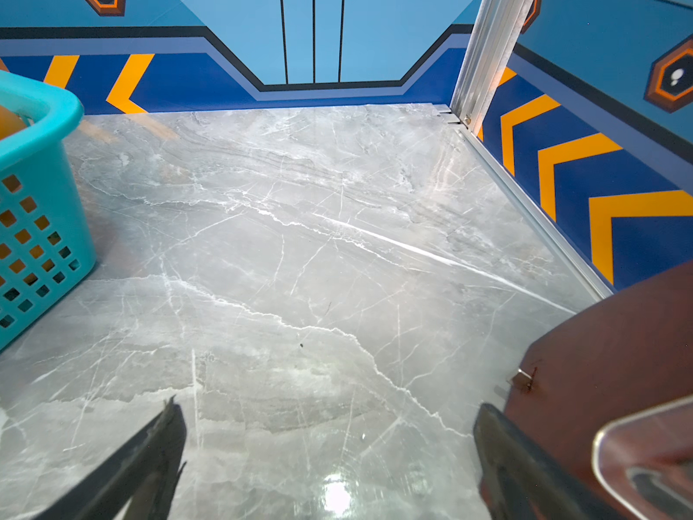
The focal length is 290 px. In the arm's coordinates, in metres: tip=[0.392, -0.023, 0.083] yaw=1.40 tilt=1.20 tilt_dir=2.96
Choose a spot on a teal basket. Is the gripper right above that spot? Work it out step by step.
Teal basket: at (6, 241)
Going straight down, the gripper lands at: (327, 463)
Offset right in the image ≈ -0.164 m
Offset up in the image ≈ 0.075 m
Image right, in the arm's axes = (cos(yaw), sin(yaw)) = (cos(1.40), sin(1.40)) = (0.170, 0.985)
Image up, in the arm's axes = (-sin(yaw), cos(yaw)) = (-0.985, 0.170)
Move = offset right × image right + offset up × image up = -0.164 × (0.170, 0.985) + 0.075 × (-0.985, 0.170) = (-0.102, -0.149) m
Goal = tip + move = (0.392, -0.023) + (-0.102, -0.149) = (0.290, -0.172) m
Length of the move = √((-0.102)² + (-0.149)²) = 0.181 m
Lined up (within 0.02 m)? 0.181 ≥ 0.02, so no
